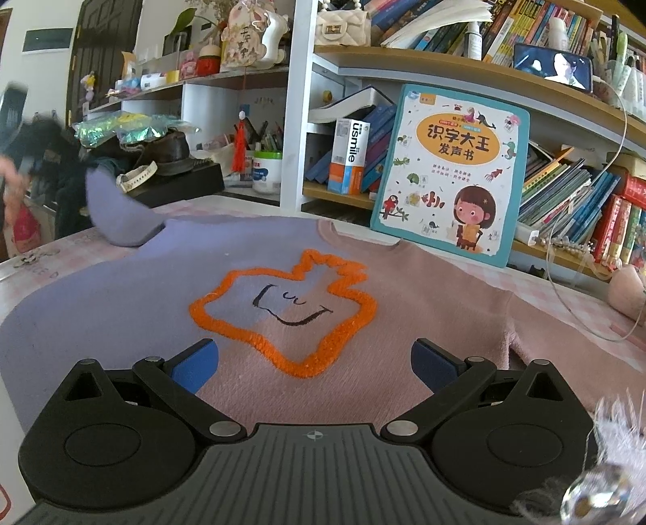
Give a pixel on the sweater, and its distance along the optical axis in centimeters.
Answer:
(162,283), 27.1 centimeters

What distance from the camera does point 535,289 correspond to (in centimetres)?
35.6

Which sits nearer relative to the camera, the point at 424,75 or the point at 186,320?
the point at 186,320

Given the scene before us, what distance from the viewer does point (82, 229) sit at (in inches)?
18.41

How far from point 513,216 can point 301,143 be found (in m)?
0.403

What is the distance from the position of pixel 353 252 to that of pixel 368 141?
28.4 cm

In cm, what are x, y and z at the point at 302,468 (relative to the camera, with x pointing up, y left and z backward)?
(-3.5, 0.2, -4.5)

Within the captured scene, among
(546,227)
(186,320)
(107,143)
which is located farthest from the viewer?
(107,143)

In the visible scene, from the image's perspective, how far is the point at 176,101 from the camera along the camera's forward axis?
1005mm

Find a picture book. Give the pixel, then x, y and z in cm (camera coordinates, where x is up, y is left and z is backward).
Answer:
(452, 174), at (15.7, -23.3, -44.5)

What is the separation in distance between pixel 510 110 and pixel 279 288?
0.489 m

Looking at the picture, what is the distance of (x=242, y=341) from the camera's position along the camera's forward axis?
0.200 metres

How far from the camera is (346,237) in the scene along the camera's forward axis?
1.418ft

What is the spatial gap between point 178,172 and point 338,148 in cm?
34.6

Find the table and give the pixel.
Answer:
(41,257)

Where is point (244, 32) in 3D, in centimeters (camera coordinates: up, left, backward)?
(50.8, 14.5, -49.0)

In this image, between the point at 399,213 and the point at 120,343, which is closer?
the point at 120,343

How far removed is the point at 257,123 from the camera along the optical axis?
35.07 inches

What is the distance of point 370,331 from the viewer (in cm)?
23.5

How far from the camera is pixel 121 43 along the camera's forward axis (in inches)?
42.82
